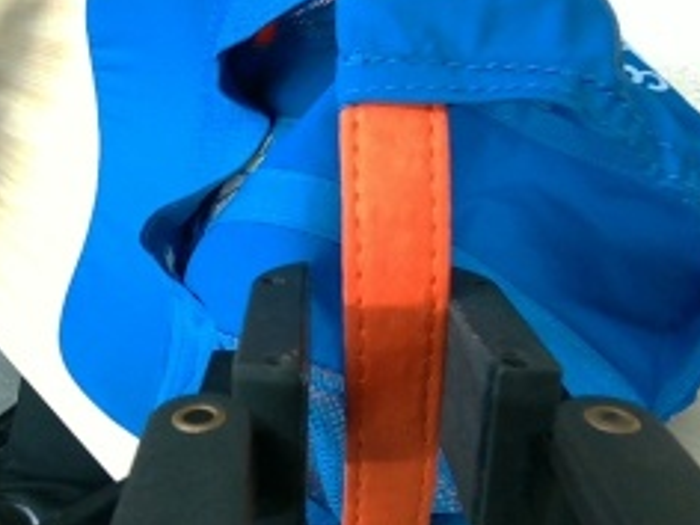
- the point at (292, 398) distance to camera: 2.9 inches
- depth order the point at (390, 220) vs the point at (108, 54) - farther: The point at (108, 54)
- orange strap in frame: Yes
